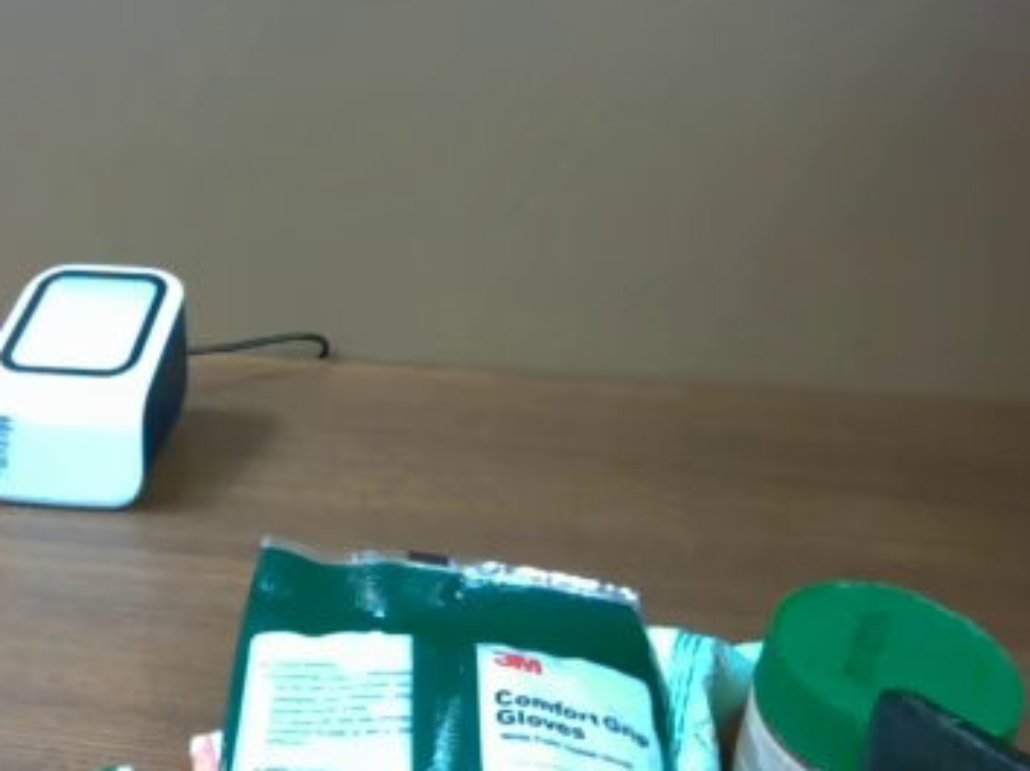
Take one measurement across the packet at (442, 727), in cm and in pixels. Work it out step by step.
Real size ≈ 13.5 cm
Edge pixels: (228, 727), (670, 727)
Size in pixels = 670 − 228 = 442 px
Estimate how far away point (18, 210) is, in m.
0.62
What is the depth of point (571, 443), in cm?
54.1
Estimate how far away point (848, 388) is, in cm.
61.6
